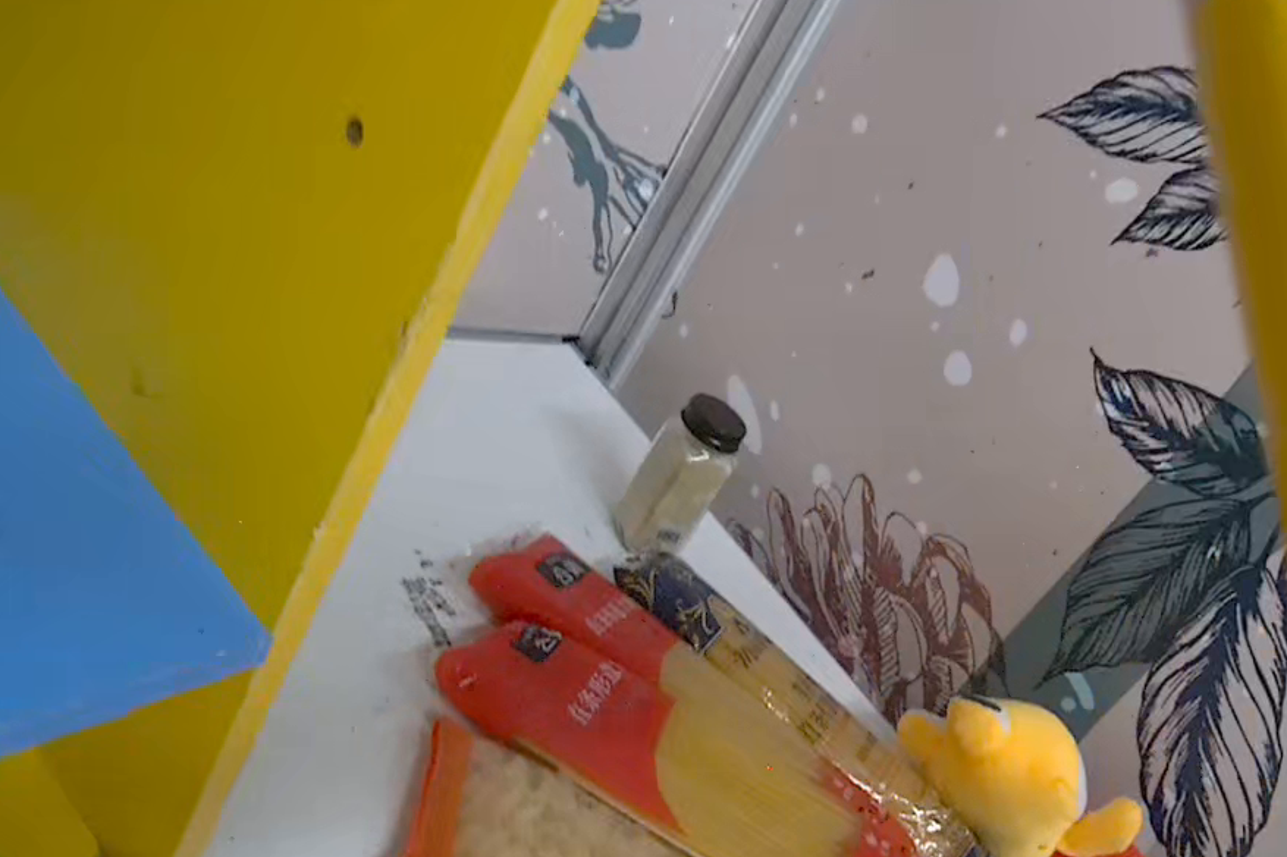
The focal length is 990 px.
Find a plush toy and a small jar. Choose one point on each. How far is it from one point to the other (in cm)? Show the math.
Plush toy: pixel (1038, 801), depth: about 60.4 cm
Small jar: pixel (680, 470), depth: about 64.2 cm
Difference in the image plane: about 29.4 cm
Depth difference = 64.2 - 60.4 = 3.8 cm
Distance = sqrt(difference in the image plane^2 + depth difference^2) = sqrt(29.4^2 + 3.8^2) = 29.6 cm
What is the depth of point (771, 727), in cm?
56.6
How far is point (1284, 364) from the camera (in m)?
0.152
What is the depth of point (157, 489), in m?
0.288
